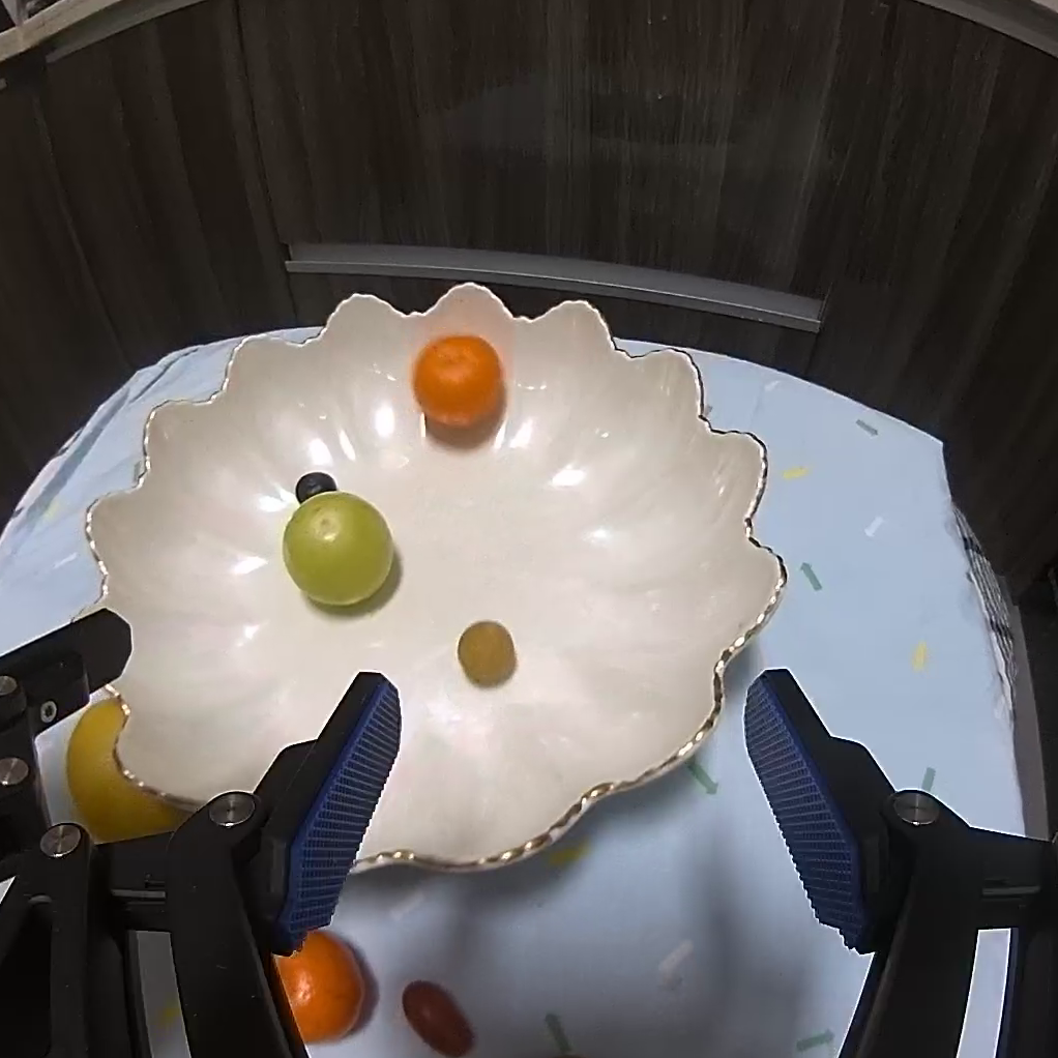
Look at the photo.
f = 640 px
Operator: Estimate the true distance between the white scalloped bowl @ (x=593, y=525) and the orange @ (x=456, y=376). Measure in mm. Answer in a sentence.
Robot: The distance is about 96mm.
Operator: farther from camera: the green fruit @ (x=341, y=553) or the white scalloped bowl @ (x=593, y=525)? Tell me briefly.
Robot: the white scalloped bowl
Operator: Edge to edge, how wide is the orange @ (x=456, y=376) in mm? Tell me briefly.
Robot: The orange @ (x=456, y=376): about 44mm.
Operator: Checking: how far is the orange @ (x=456, y=376) from my camera right now in mm? Tell me briefly.
Robot: About 296mm from the camera.
